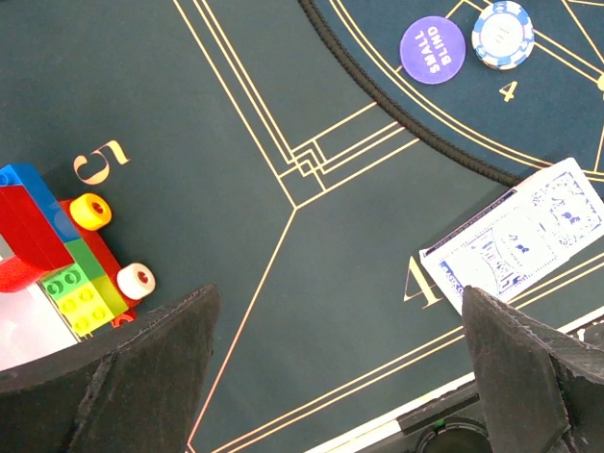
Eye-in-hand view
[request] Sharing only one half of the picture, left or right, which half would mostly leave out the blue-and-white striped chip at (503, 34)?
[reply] left
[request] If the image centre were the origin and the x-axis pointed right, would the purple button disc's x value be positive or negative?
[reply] positive
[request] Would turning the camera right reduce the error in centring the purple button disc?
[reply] yes
